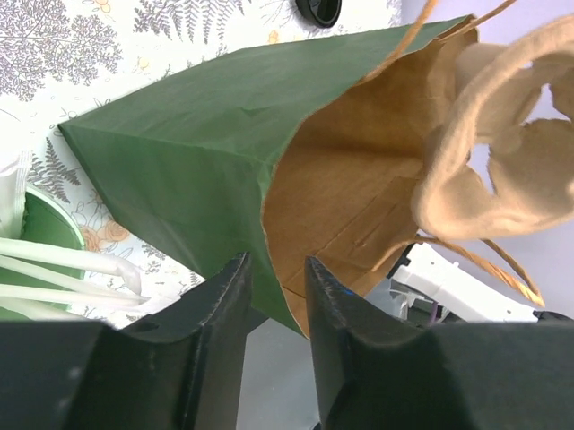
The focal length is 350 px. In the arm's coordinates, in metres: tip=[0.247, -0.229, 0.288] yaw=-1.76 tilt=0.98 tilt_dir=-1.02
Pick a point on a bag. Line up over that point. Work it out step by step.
Bag: at (257, 151)
Spot straight below the gripper: (237, 246)
Gap right in the picture: about -0.009 m (measured parallel to the ground, though from here the point appears right of the landing spot)
Gap up in the picture: about 0.046 m
Picture right, in the arm's axes = (cos(yaw), sin(yaw)) = (cos(-1.76), sin(-1.76)) = (-0.188, -0.982)
Picture up, in the arm's axes = (-sin(yaw), cos(yaw)) = (0.982, -0.188)
Move = gap right * picture right + gap up * picture up = -0.009 * (-0.188, -0.982) + 0.046 * (0.982, -0.188) = (0.047, 0.000) m
New position = tip + move = (0.247, -0.229) + (0.047, 0.000) = (0.294, -0.229) m
Distance to move = sqrt(0.047^2 + 0.000^2) = 0.047 m
Lined up already (within 0.02 m)? 0.047 >= 0.02, so no
